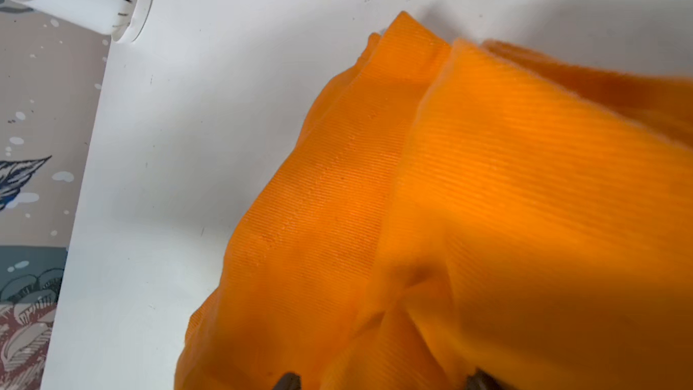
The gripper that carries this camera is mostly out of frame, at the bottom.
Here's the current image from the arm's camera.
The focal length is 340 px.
My fingers need to get to the orange cloth seen at 599,236. Left or right, up or down, forward or back, by how much each? A rough figure will do. To land the fingertips on the orange cloth seen at 599,236, translate the gripper 2 inches right, 2 inches up and 0 inches back.
